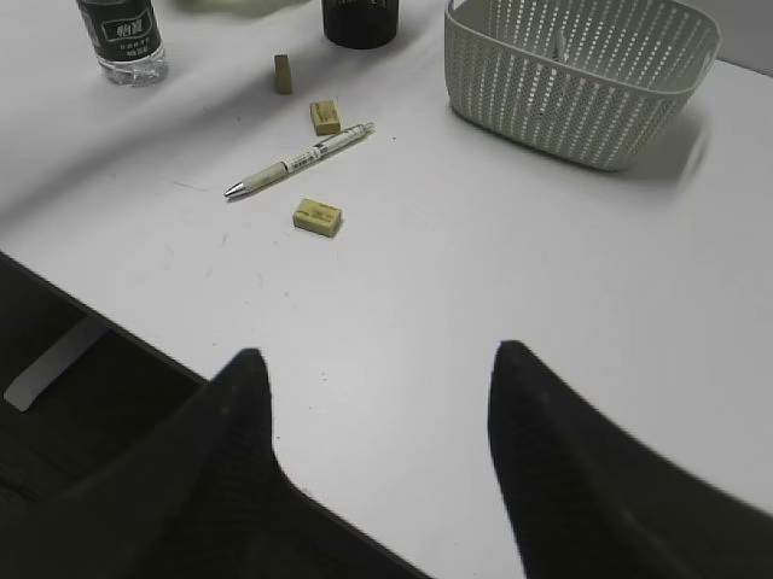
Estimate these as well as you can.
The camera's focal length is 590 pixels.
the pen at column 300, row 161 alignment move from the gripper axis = 6.0cm to the left, then 4.7cm down
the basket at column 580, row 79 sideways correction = 15.1cm to the right
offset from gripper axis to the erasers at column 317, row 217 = 4.3cm to the left, then 7.5cm down
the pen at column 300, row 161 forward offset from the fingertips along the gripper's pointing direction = 37.6cm
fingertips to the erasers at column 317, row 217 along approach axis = 31.7cm
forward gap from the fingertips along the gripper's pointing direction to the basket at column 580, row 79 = 35.0cm
